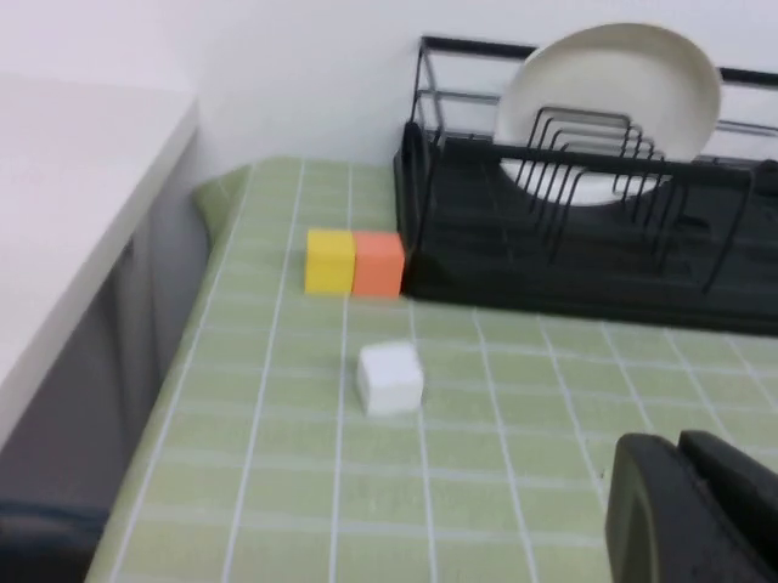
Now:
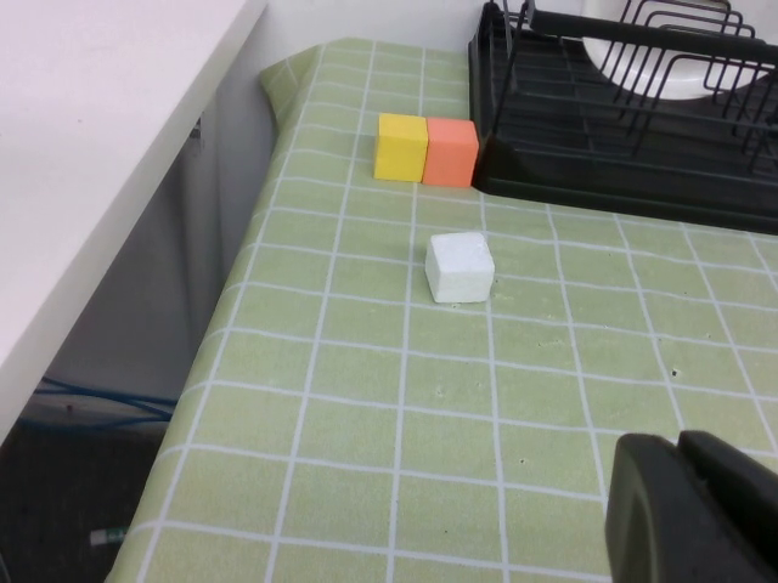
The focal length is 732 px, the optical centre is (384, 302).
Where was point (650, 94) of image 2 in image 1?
[562, 201]
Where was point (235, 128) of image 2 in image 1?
[169, 244]
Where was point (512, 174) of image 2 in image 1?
[438, 283]
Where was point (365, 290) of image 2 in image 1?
[297, 406]
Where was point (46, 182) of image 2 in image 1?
out of view
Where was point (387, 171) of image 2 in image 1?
[317, 285]
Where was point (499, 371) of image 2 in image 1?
[432, 482]
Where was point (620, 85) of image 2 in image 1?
[535, 195]
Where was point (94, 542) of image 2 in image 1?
out of view
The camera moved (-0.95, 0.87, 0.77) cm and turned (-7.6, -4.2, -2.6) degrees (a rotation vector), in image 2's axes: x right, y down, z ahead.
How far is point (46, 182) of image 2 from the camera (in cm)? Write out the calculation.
In image 1: out of view, so can't triangulate
Estimated depth ≈ 40.7 cm
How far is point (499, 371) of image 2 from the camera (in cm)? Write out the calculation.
In image 1: (432, 482)
Lens distortion: small
Corrected for the turn = (432, 482) rotated by (7.6, 4.2, 2.6) degrees = (479, 386)
Shift in x = 479 − 499 = -20 px
Pixels from centre = 479 − 384 = 95 px
Depth = (focal length × move right − pixels from centre × move ahead) ÷ shift = (732 × (-0.95) − 95 × 0.77) ÷ (-20) = (-695.4 − 73.15) ÷ (-20) = -768.55 ÷ (-20) = 38.4 cm
